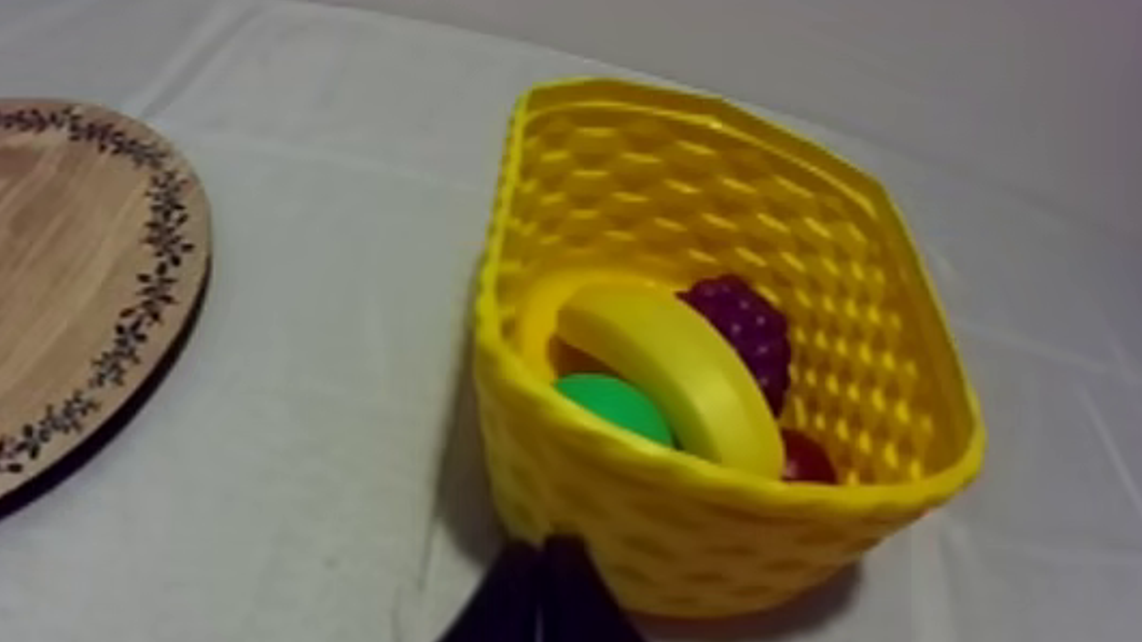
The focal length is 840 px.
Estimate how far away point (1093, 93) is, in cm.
58.8
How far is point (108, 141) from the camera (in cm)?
39.5
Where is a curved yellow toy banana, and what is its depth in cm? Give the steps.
Position in the image: (628, 324)
Endpoints: (658, 404), (720, 335)
Span in pixels = √((720 − 658)² + (404 − 335)²) = 93 px
Real span ≈ 3.5 cm
Depth = focal length × real span ÷ span in pixels = 840 × 3.5 ÷ 93 = 31.6 cm
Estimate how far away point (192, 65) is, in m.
0.479
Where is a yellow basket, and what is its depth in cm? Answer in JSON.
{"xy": [658, 186], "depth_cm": 39.5}
